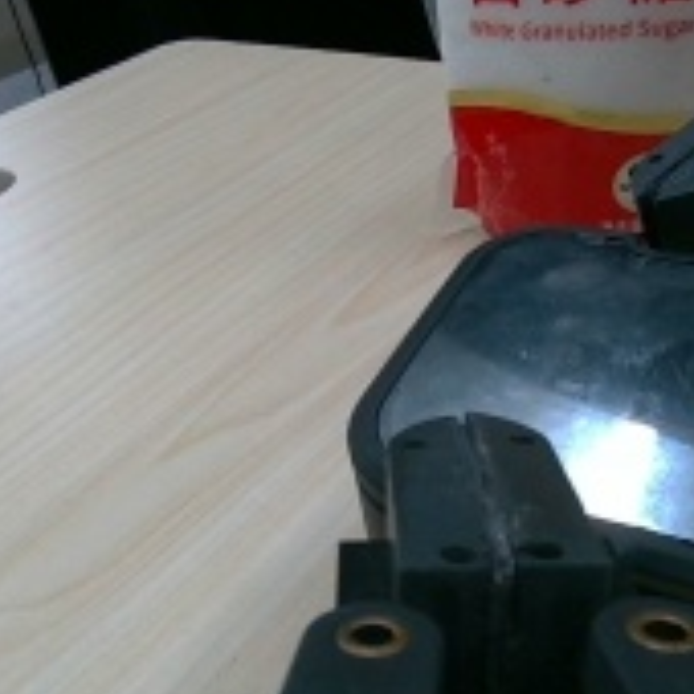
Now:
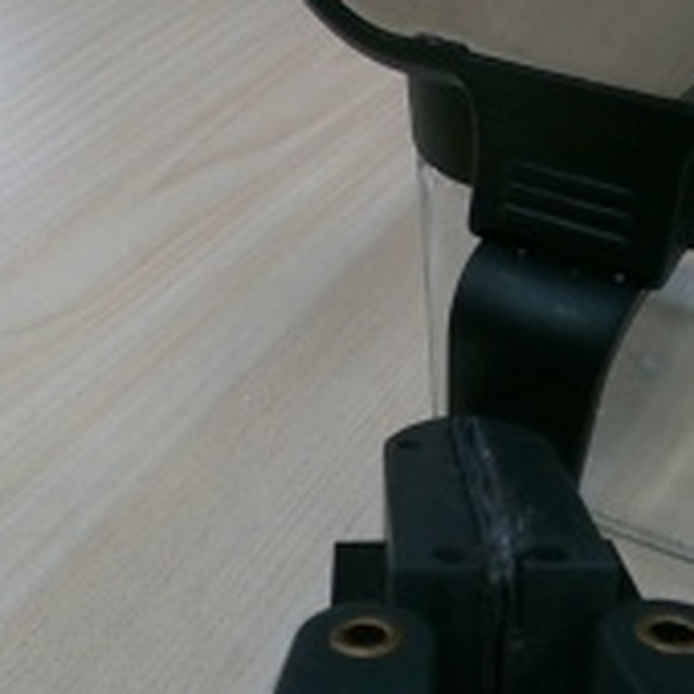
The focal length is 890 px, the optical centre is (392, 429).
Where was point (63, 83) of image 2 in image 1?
[91, 342]
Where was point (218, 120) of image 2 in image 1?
[225, 385]
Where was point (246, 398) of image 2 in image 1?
[233, 682]
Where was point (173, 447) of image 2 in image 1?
out of view
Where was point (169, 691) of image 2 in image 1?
out of view
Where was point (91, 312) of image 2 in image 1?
[100, 585]
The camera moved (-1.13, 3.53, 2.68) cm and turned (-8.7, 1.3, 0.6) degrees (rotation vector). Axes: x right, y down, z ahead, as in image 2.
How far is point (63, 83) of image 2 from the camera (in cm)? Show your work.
In image 1: (91, 342)
Lens distortion: small
Without the rotation = (91, 342) rotated by (8.7, -1.3, -0.6) degrees = (58, 205)
Parallax in y = 205 - 83 = 122 px
Pixels from centre = 205 - 429 = -224 px
Depth = (focal length × move down - pixels from centre × move ahead) / parallax = (890 × 3.53 - (-224) × 2.68) / 122 = (3141.7 - (-600.32)) / 122 = 3742.02 / 122 = 30.7 cm
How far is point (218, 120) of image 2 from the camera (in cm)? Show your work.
In image 1: (225, 385)
Lens distortion: small
Without the rotation = (225, 385) rotated by (8.7, -1.3, -0.6) degrees = (199, 249)
Parallax in y = 249 - 120 = 129 px
Pixels from centre = 249 - 429 = -180 px
Depth = (focal length × move down - pixels from centre × move ahead) / parallax = (890 × 3.53 - (-180) × 2.68) / 129 = (3141.7 - (-482.4)) / 129 = 3624.1 / 129 = 28.1 cm
